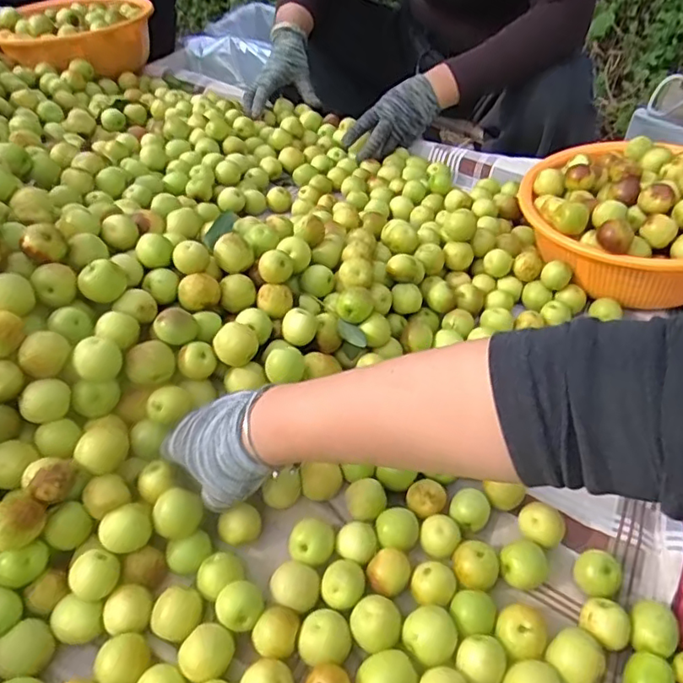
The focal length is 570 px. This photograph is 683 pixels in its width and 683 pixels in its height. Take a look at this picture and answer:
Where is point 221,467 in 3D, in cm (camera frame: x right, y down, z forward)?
(-7.5, 7.9, 37.3)

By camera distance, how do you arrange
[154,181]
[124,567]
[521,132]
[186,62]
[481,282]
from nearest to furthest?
[124,567] < [481,282] < [154,181] < [521,132] < [186,62]

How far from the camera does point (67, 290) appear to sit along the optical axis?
1.556 ft

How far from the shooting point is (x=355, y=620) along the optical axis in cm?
37.8

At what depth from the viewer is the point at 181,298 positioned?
511mm

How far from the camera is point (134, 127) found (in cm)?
87.0

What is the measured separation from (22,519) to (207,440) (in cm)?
12.9

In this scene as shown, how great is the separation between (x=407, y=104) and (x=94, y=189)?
1.437 ft

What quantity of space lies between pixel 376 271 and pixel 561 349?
350mm

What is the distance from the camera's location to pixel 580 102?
854 millimetres

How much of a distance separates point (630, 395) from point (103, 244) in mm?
442

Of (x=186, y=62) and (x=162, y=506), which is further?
(x=186, y=62)

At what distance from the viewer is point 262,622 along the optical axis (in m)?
0.378

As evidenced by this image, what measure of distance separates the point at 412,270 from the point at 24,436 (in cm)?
36.4

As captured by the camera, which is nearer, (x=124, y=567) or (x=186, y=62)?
(x=124, y=567)

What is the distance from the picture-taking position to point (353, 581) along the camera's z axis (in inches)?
15.61

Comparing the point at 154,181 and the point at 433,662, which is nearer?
the point at 433,662

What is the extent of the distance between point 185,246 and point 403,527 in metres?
0.301

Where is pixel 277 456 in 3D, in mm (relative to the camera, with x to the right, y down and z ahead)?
(-37, 68, 348)

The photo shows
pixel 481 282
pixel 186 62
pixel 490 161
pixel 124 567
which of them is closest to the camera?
pixel 124 567

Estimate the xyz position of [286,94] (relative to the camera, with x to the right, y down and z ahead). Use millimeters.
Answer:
(-90, -417, 964)

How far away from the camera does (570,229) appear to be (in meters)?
0.571

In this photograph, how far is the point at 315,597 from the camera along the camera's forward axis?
400 mm
